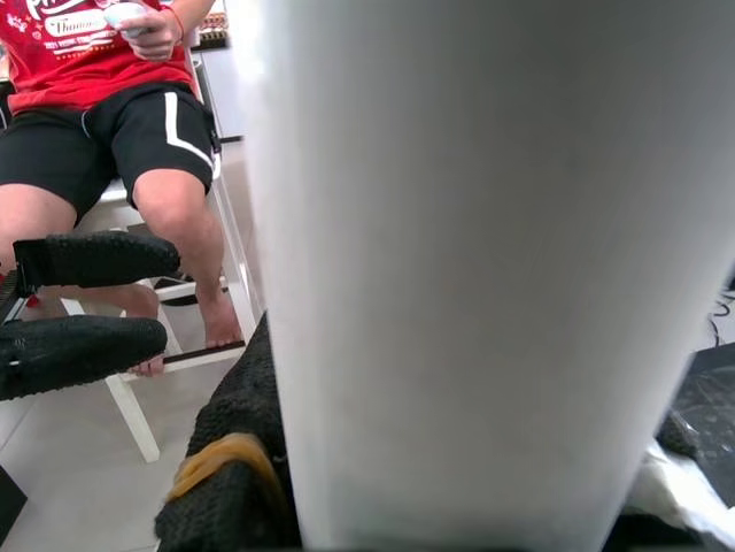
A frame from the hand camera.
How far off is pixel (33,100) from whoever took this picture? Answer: I'd say 86.4 cm.
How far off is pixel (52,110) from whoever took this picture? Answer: I'd say 86.3 cm.
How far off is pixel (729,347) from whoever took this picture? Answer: I'd say 31.0 cm.
